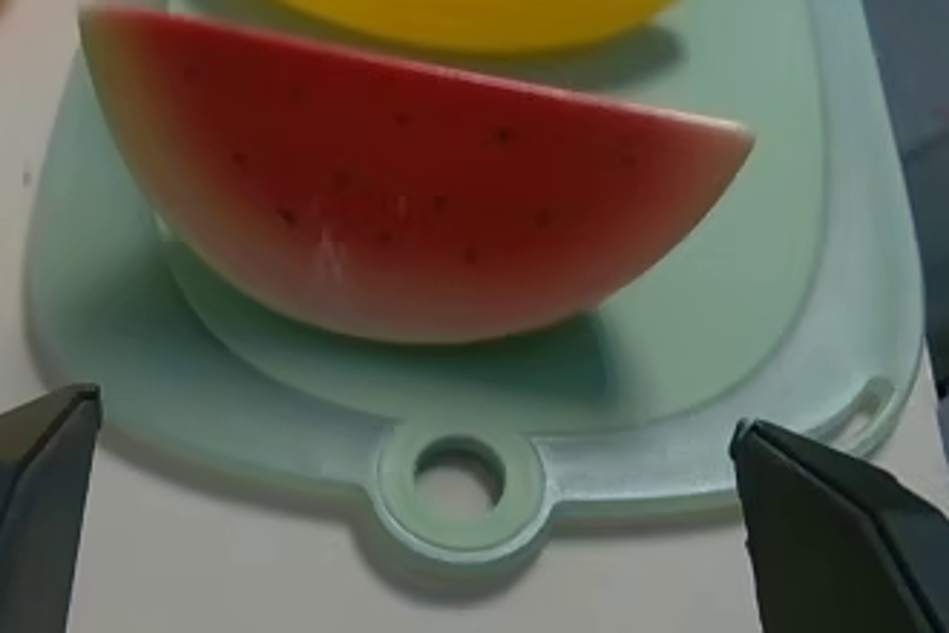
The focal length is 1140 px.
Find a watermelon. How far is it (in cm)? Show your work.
Location: (409, 179)
Edges: (120, 145), (664, 254)
Apparent span = √((664 − 120)² + (254 − 145)²) = 555 px
Physical span ≈ 10.2 cm
Depth = focal length × physical span ÷ apparent span = 1140 × 10.2 ÷ 555 = 21.0 cm
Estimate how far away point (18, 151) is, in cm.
27.2
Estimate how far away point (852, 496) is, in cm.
10.3
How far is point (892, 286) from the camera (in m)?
0.240
